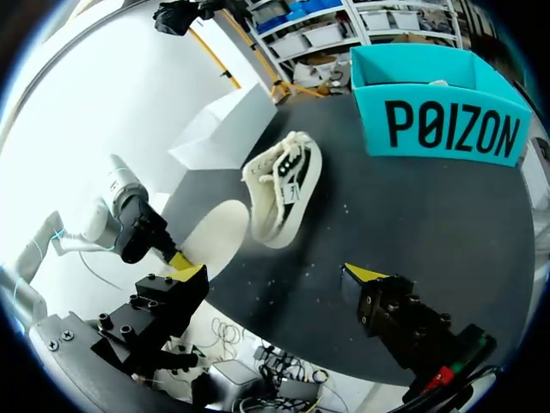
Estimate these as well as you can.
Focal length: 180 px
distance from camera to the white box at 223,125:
0.464m
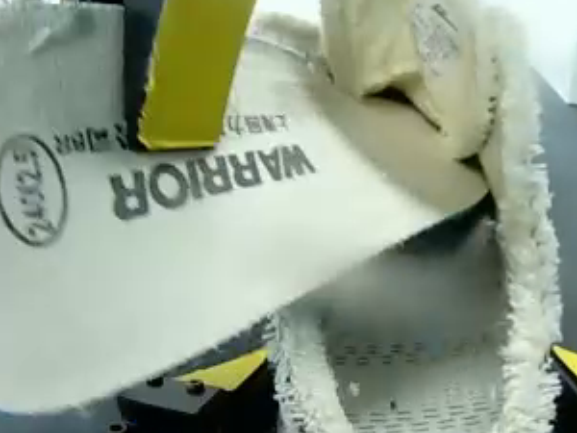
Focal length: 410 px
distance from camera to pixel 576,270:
0.142m
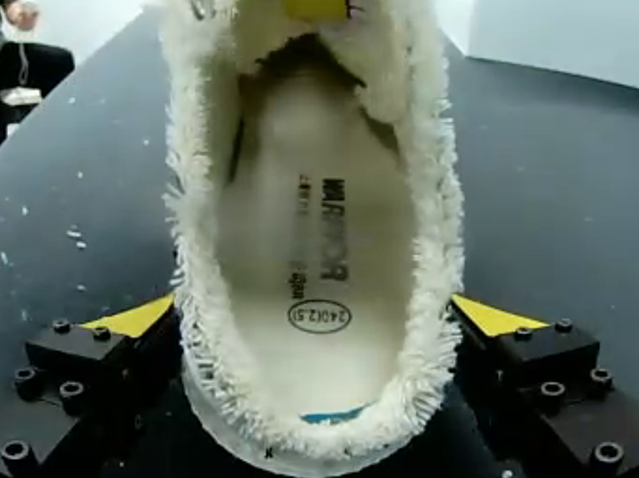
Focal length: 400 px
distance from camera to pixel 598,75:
0.335m
